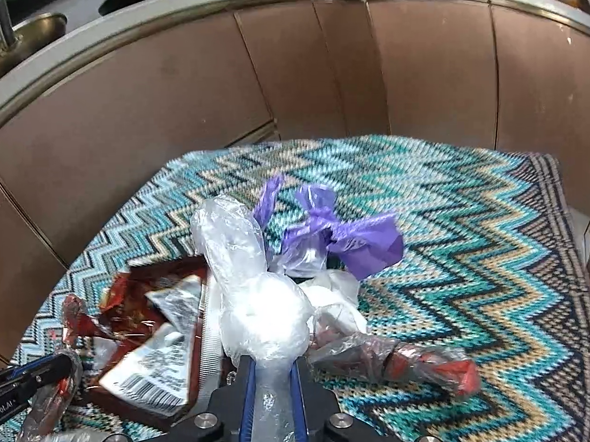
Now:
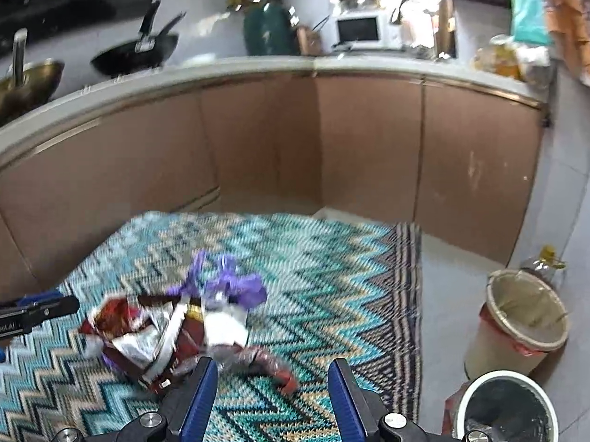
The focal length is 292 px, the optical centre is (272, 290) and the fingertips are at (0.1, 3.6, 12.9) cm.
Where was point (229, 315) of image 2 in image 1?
[329, 289]
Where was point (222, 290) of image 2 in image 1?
[316, 246]
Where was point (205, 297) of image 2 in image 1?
[284, 260]
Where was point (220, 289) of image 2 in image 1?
[312, 245]
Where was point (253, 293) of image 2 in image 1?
[375, 249]
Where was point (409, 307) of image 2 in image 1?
[585, 277]
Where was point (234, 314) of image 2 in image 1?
[338, 286]
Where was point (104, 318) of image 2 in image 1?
[115, 306]
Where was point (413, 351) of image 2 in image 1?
out of view
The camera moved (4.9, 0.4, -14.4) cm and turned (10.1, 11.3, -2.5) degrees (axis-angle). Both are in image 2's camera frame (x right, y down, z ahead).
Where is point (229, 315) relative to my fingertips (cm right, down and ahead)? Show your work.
Same point in image 1: (329, 289)
Lens distortion: small
With the camera's turn undone = (329, 289) rotated by (-10.1, -11.3, 2.5) degrees = (270, 342)
Disparity in x = 270 − 229 = 41 px
Pixels from centre = 270 − 272 = -2 px
Depth = (focal length × move right − pixels from centre × move ahead) ÷ disparity = (292 × 4.9 − (-2) × (-14.4)) ÷ 41 = (1430.8 − 28.8) ÷ 41 = 1402 ÷ 41 = 34.2 cm
Right of the camera = (x − centre x) × depth ÷ focal length = (229 − 272) × 34.2 ÷ 292 = -5.0 cm
Down from the camera = (y − centre y) × depth ÷ focal length = (315 − 290) × 34.2 ÷ 292 = 2.9 cm
From the fingertips = (right, down, depth) − fingertips = (-5.0, 2.9, 34.2) − (0.1, 3.6, 12.9) = (-5.1, -0.7, 21.3) cm
Would the fingertips close on that exact spot? no
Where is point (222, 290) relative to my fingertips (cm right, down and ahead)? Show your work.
Same point in image 1: (316, 246)
Lens distortion: small
With the camera's turn undone = (316, 246) rotated by (-10.1, -11.3, 2.5) degrees = (259, 299)
Disparity in x = 259 − 222 = 37 px
Pixels from centre = 259 − 272 = -13 px
Depth = (focal length × move right − pixels from centre × move ahead) ÷ disparity = (292 × 4.9 − (-13) × (-14.4)) ÷ 37 = (1430.8 − 187.2) ÷ 37 = 1243.6 ÷ 37 = 33.6 cm
Right of the camera = (x − centre x) × depth ÷ focal length = (222 − 272) × 33.6 ÷ 292 = -5.8 cm
Down from the camera = (y − centre y) × depth ÷ focal length = (290 − 290) × 33.6 ÷ 292 = 0.0 cm
From the fingertips = (right, down, depth) − fingertips = (-5.8, 0.0, 33.6) − (0.1, 3.6, 12.9) = (-5.9, -3.6, 20.7) cm
Would the fingertips close on that exact spot? no
